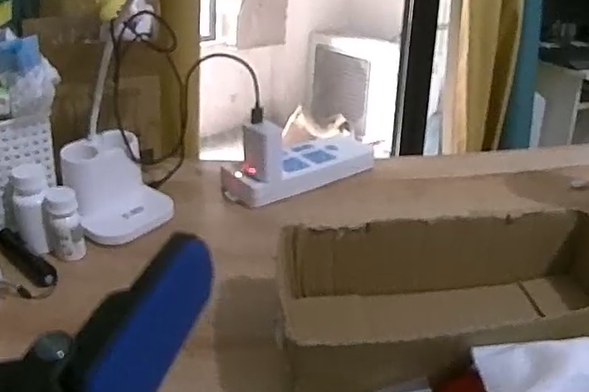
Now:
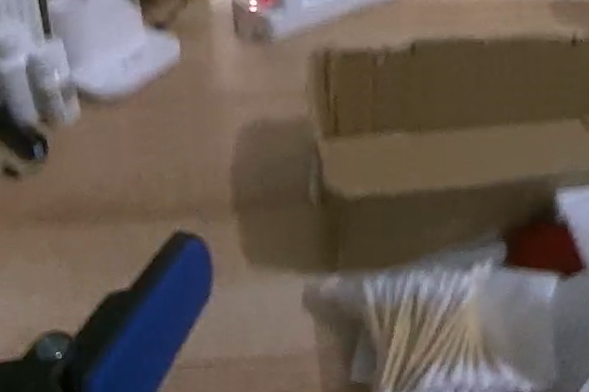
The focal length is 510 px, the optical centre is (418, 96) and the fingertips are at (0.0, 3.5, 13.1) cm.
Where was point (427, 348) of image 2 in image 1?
out of view
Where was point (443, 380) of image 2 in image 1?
out of view
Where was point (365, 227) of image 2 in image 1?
[317, 368]
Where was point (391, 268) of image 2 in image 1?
out of view
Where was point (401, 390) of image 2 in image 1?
out of view
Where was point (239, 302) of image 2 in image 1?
out of view
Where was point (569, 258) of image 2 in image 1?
out of view
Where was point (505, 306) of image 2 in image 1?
out of view
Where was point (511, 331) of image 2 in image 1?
out of view
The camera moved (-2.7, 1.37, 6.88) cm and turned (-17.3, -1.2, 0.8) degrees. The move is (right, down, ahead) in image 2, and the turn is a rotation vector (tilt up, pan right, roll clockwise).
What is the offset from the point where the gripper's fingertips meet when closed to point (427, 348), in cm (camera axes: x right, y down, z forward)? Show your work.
In image 1: out of view, so can't triangulate
Estimated depth ~ 18.3 cm
Right of the camera ~ 0.3 cm
Down from the camera ~ 9.9 cm
From the fingertips = (right, down, depth) - fingertips = (0.3, 9.9, 18.3) - (0.0, 3.5, 13.1) = (0.3, 6.4, 5.2) cm
Between the fingers? no
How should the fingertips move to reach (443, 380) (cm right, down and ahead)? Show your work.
In image 1: out of view, so can't triangulate
Estimated depth ~ 16.9 cm
Right of the camera ~ 0.9 cm
Down from the camera ~ 10.6 cm
From the fingertips = (right, down, depth) - fingertips = (0.9, 10.6, 16.9) - (0.0, 3.5, 13.1) = (0.9, 7.1, 3.8) cm
Between the fingers? no
